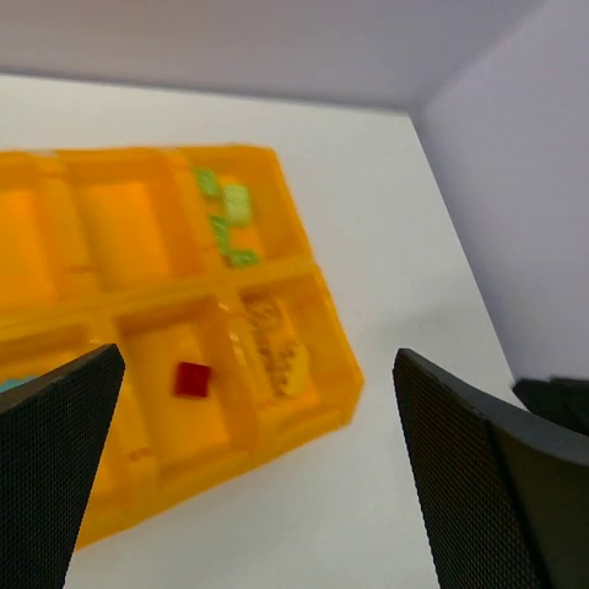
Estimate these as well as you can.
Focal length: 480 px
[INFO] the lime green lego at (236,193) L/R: left
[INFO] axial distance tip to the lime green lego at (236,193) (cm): 37.7
